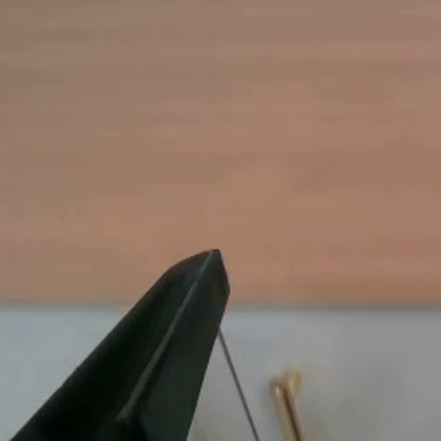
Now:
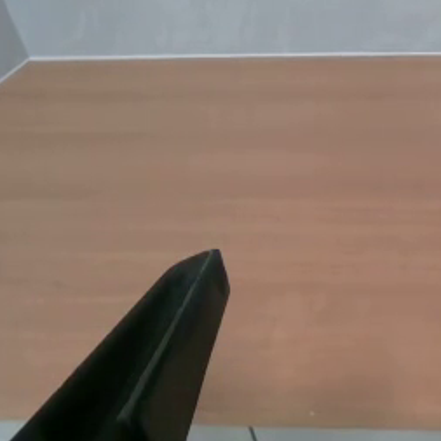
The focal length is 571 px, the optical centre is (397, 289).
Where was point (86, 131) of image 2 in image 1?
[45, 27]
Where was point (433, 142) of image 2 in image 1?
[438, 30]
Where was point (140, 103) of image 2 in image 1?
[109, 4]
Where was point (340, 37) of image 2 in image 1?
out of view
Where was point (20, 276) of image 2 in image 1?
out of view
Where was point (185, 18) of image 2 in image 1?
out of view
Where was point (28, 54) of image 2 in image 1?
out of view
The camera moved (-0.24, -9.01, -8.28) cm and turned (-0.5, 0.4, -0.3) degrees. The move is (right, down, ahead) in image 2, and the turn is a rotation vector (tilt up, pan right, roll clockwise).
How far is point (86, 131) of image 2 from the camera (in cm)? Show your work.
Match in image 1: (45, 27)
Lens distortion: too large to triangulate
Estimated depth ≈ 64.8 cm
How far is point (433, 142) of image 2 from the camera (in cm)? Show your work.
Match in image 1: (438, 30)
Lens distortion: small
Corrected for the turn = (438, 30) rotated by (0.5, -0.4, 0.3) degrees = (436, 24)
Disparity in y = 24 − 142 = -118 px
Pixels from centre = 24 − 289 = -265 px
Depth = (focal length × move down − pixels from centre × move ahead) ÷ disparity = (571 × (-9.01) − (-265) × (-8.28)) ÷ (-118) = (-5144.71 − 2194.2) ÷ (-118) = -7338.91 ÷ (-118) = 62.2 cm
